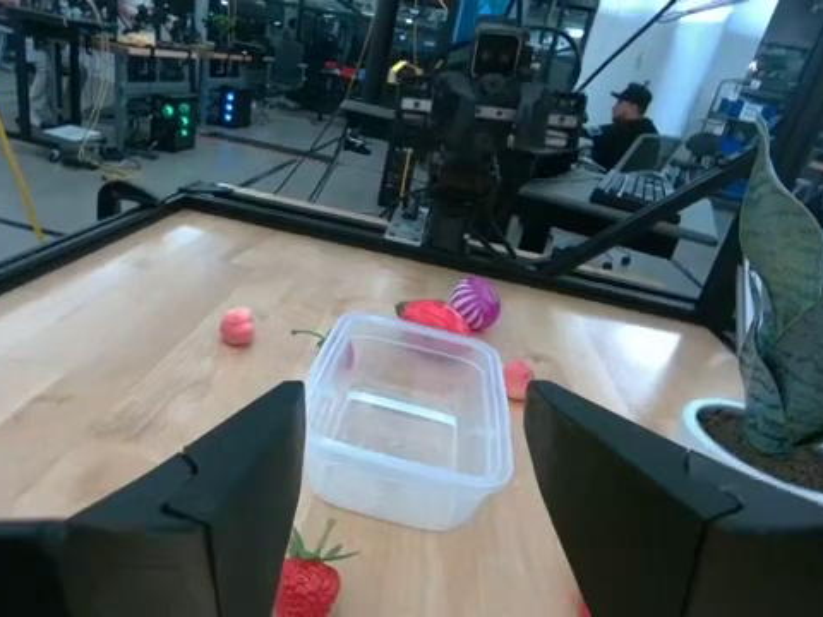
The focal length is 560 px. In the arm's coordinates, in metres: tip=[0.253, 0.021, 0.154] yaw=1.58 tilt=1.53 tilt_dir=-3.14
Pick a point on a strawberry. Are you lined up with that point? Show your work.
Strawberry: pixel (309, 585)
Where the gripper would land if lowered vertically: below the image
Error right in the image ≈ -0.011 m
Error up in the image ≈ 0.084 m
Image right, in the arm's axes = (cos(yaw), sin(yaw)) = (cos(1.58), sin(1.58)) = (-0.009, 1.000)
Image up, in the arm's axes = (-sin(yaw), cos(yaw)) = (-1.000, -0.009)
Move = error right × image right + error up × image up = -0.011 × (-0.009, 1.000) + 0.084 × (-1.000, -0.009) = (-0.084, -0.012) m
New position = tip + move = (0.253, 0.021) + (-0.084, -0.012) = (0.169, 0.009) m
Length of the move = √((-0.084)² + (-0.012)²) = 0.085 m
Lined up (within 0.02 m)? 0.085 ≥ 0.02, so no
